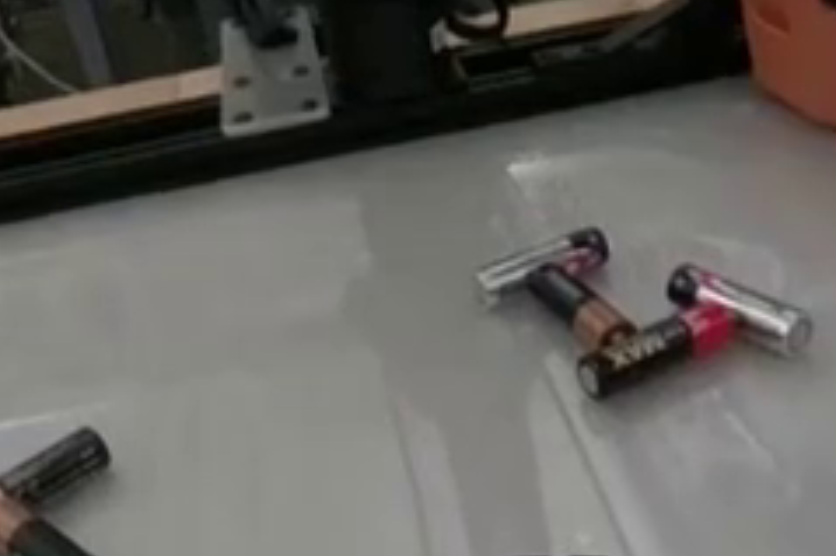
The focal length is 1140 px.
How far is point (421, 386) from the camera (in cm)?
36.1
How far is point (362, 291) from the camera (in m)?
0.42
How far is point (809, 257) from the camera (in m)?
0.39
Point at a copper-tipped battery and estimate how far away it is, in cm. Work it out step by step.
Pixel: (778, 323)
Edges: (668, 281), (809, 341)
Apparent span = sqrt((809 - 668)^2 + (341 - 281)^2) = 153 px
Real span ≈ 4.9 cm
Depth = focal length * real span / apparent span = 1140 * 4.9 / 153 = 36.5 cm
